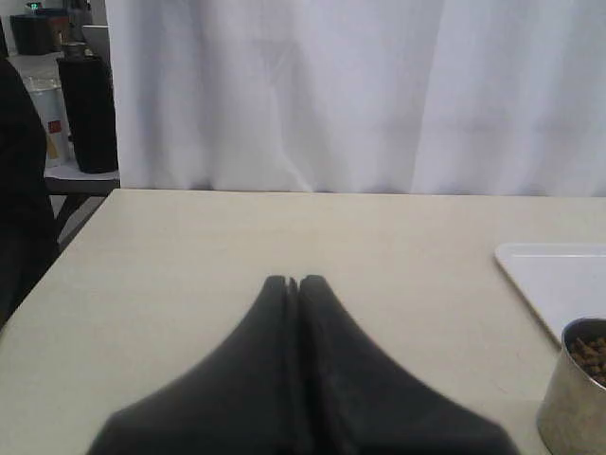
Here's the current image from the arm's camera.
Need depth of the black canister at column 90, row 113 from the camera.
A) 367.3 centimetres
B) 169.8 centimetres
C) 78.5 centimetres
C
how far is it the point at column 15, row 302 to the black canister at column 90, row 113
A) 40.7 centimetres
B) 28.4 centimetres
A
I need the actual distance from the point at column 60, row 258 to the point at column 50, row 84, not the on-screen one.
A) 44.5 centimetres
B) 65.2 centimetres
A
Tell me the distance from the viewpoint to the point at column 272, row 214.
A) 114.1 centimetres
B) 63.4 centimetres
B
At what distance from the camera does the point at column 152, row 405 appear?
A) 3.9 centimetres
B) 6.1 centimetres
B
